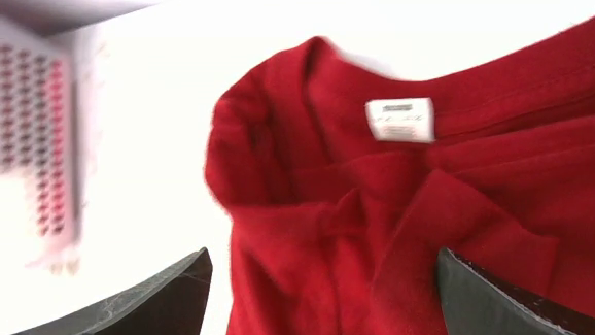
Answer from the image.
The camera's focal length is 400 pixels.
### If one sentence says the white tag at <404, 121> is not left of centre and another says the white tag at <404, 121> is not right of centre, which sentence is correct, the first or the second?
The first

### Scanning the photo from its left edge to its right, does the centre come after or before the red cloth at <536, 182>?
Before

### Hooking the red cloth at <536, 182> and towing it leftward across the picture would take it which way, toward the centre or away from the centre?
Toward the centre

